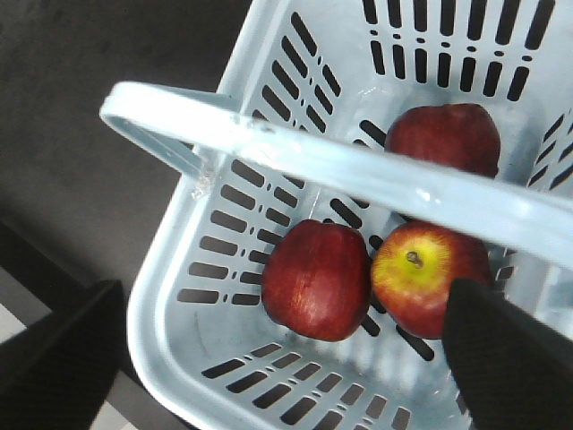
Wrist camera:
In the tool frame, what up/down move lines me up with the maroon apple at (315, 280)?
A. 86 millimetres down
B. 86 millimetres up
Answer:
A
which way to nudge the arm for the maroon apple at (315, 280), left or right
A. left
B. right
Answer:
B
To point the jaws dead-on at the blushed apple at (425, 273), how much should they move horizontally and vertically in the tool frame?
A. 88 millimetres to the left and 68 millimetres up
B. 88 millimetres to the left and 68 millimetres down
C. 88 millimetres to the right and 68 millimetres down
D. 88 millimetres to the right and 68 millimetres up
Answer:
C
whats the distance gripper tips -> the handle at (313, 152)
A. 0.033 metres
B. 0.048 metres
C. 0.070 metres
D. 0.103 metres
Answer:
B
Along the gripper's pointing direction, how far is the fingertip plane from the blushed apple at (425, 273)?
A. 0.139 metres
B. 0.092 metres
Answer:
A
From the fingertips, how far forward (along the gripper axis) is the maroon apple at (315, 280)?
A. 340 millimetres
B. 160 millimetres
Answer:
B
